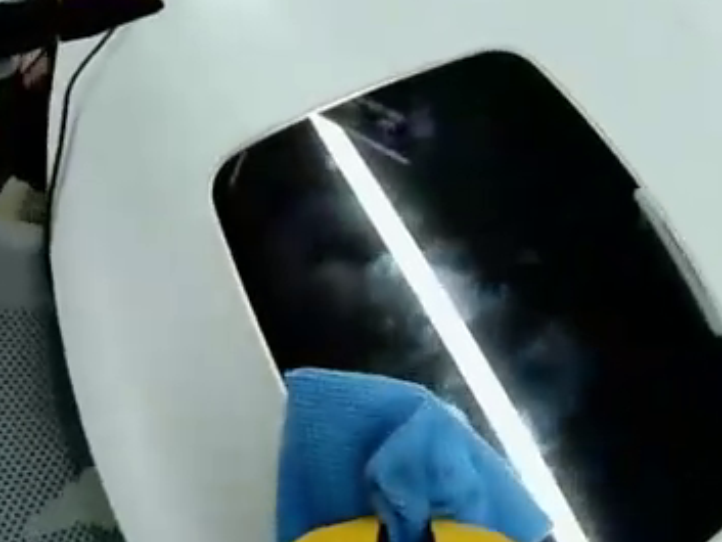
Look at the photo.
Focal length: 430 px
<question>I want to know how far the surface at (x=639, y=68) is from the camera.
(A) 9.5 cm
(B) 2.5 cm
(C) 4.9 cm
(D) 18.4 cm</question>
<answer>(D)</answer>
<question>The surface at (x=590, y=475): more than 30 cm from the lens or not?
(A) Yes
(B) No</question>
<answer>(B)</answer>
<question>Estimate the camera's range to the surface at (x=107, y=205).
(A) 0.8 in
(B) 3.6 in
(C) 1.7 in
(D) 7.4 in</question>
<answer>(D)</answer>
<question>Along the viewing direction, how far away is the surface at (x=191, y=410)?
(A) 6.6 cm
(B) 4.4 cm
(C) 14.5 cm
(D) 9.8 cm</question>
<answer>(C)</answer>
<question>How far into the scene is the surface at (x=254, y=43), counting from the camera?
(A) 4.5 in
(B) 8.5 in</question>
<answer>(B)</answer>
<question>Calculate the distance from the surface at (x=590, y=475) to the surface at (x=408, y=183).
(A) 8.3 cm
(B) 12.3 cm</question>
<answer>(B)</answer>
